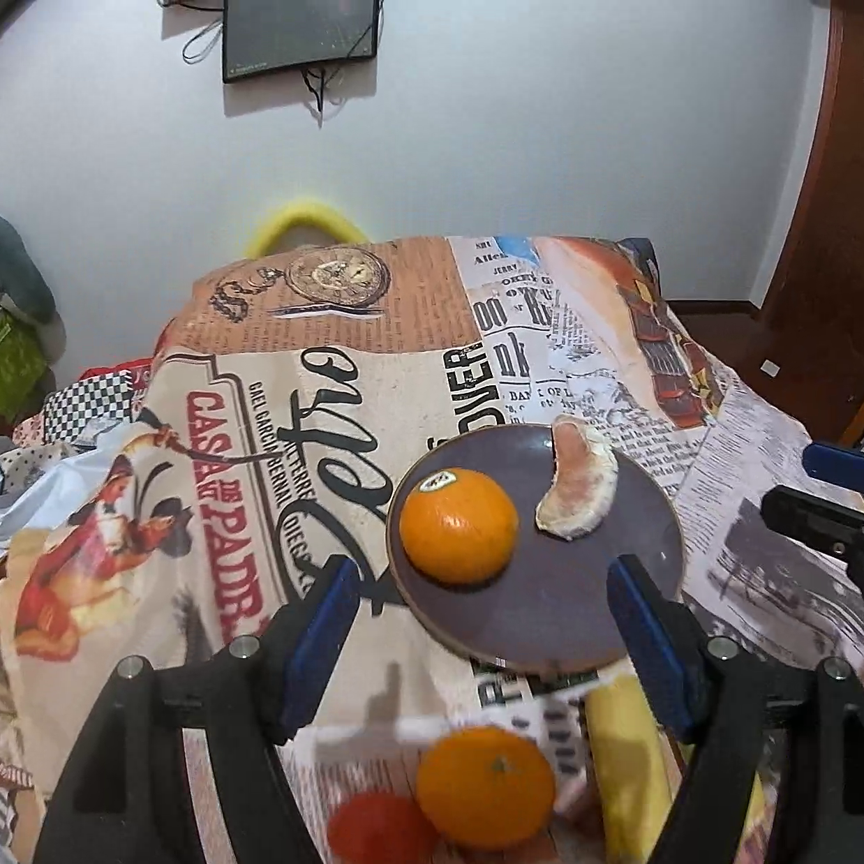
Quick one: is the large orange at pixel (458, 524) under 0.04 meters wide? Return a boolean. false
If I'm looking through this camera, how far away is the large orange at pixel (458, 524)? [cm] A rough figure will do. approximately 22 centimeters
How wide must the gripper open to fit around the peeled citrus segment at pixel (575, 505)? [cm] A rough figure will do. approximately 4 centimeters
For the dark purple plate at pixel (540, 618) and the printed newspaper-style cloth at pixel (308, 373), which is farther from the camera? the printed newspaper-style cloth
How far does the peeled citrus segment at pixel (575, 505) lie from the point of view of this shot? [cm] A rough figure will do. approximately 28 centimeters
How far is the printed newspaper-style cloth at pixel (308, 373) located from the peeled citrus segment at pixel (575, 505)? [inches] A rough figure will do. approximately 10 inches
